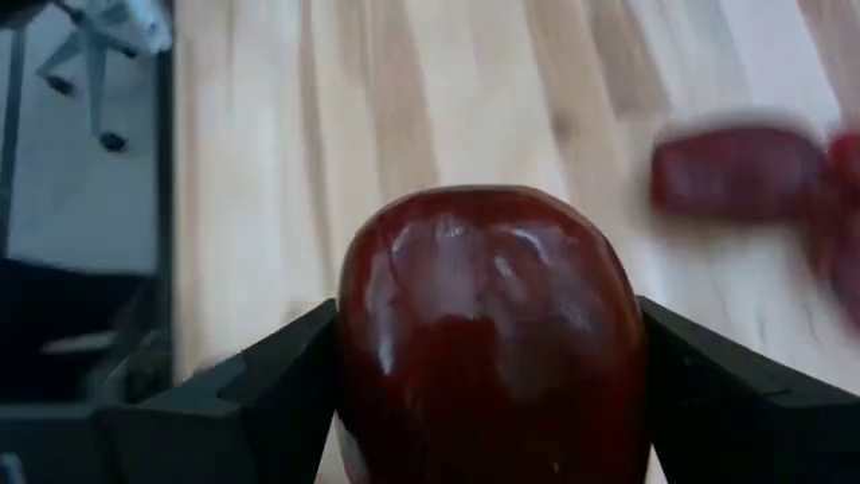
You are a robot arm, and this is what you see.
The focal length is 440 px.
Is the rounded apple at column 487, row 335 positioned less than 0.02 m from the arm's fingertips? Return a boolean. false
